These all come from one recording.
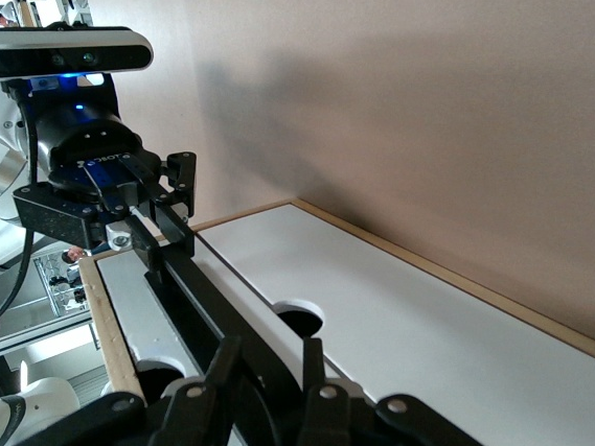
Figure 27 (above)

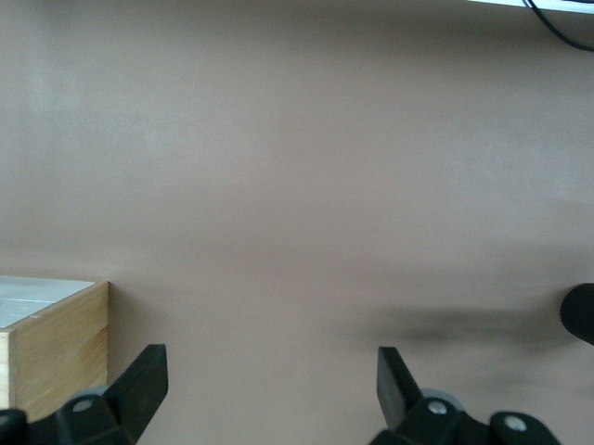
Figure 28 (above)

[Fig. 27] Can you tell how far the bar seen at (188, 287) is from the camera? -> About 8.1 inches.
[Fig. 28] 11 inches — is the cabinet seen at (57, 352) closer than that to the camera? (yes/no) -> no
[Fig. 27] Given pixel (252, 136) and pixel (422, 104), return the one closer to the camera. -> Pixel (422, 104), it seems.
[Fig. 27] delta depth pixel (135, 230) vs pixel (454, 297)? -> 1.7 inches farther.
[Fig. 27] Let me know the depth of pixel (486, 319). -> 8.0 inches from the camera.
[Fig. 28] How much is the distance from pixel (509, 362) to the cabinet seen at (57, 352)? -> It comes to 26.9 inches.
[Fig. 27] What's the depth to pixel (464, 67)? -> Close to 8.3 inches.
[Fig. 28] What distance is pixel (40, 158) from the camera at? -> Somewhere near 22.0 inches.
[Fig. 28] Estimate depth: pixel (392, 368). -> About 5.0 inches from the camera.
